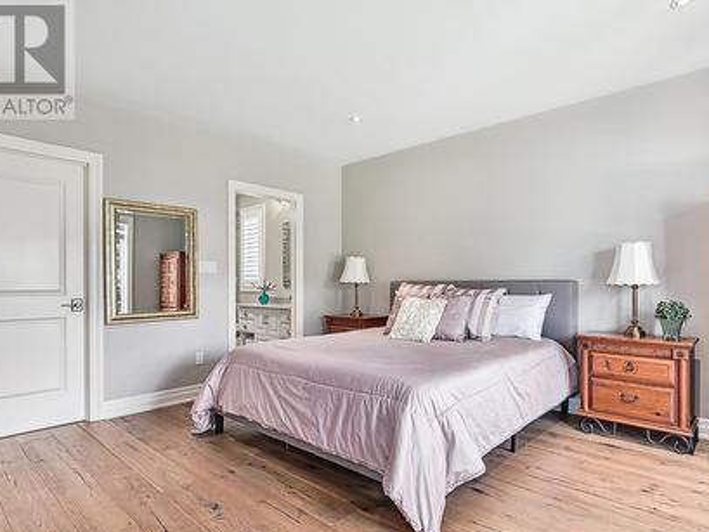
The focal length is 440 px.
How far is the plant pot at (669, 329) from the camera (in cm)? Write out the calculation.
Endpoints: (658, 322), (684, 322)
Physical size ~ 17.2 cm
Apparent size = 684 - 658 = 26 px
Distance from the camera = focal length * physical size / apparent size = 440 * 17.2 / 26 = 291.1 cm
